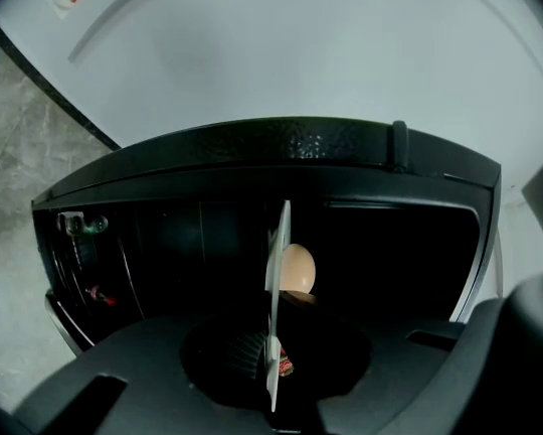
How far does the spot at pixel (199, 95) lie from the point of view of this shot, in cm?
About 35.9 centimeters.
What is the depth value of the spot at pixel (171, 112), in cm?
About 39.7 centimeters.
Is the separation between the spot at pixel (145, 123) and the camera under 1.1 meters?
Yes.
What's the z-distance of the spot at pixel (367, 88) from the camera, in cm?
About 30.5 centimeters.
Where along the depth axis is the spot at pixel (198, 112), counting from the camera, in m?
About 0.398 meters.
